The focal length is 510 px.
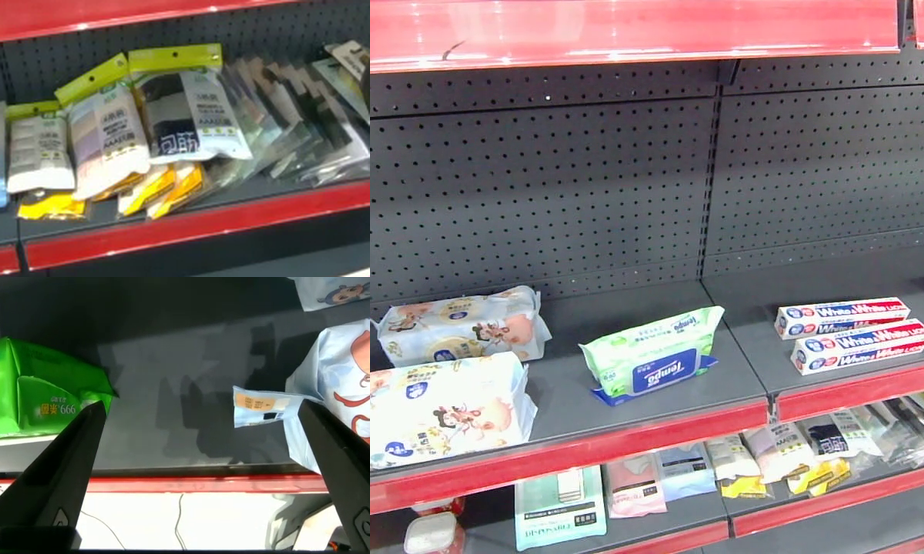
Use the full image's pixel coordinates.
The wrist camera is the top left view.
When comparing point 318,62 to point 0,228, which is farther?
point 318,62

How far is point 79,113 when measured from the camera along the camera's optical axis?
787mm

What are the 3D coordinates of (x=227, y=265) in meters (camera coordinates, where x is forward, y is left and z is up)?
(1.087, -0.078, -0.256)

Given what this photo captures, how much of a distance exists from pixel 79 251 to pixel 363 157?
1.419 ft

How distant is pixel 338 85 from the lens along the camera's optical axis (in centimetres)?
90.6

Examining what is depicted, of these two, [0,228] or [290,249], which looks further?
[290,249]

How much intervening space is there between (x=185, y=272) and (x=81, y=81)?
46.8 cm

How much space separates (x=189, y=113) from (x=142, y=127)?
0.072 meters

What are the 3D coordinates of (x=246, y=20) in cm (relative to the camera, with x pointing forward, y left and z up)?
(88.1, -10.2, 20.2)

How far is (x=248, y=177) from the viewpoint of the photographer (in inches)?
30.14

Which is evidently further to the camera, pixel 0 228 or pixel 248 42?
pixel 248 42

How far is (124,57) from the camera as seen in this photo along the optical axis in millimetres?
848

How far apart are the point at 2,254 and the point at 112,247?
15.2cm

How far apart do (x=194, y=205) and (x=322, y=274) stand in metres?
0.477

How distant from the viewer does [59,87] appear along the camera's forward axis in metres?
0.859

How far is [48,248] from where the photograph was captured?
710 millimetres

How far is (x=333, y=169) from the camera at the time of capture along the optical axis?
77.7 centimetres

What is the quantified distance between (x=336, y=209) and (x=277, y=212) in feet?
0.295

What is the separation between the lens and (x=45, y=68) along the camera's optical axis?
825 millimetres

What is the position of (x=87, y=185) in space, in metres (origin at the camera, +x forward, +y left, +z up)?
(0.720, 0.140, -0.065)

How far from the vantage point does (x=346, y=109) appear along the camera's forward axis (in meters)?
0.872
